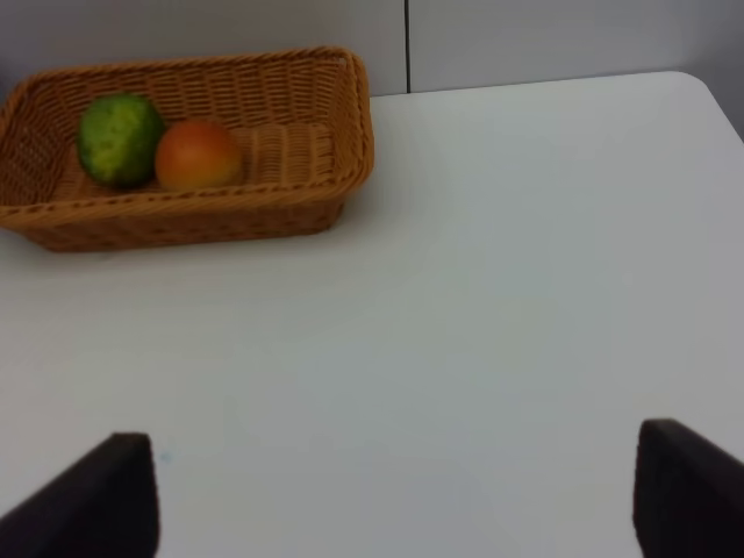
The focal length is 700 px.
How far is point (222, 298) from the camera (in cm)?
48.8
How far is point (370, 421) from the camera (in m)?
0.41
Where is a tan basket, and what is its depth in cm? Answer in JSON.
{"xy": [291, 209], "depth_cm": 48.7}
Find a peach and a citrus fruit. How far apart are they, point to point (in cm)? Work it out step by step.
Peach: pixel (198, 155), depth ≈ 50.2 cm
Citrus fruit: pixel (120, 138), depth ≈ 50.6 cm
Offset across the image ≈ 5.7 cm
Depth offset = 50.6 − 50.2 = 0.4 cm
Total distance = √(offset across the image² + depth offset²) = √(5.7² + 0.4²) = 5.7 cm
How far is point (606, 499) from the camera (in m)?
0.37
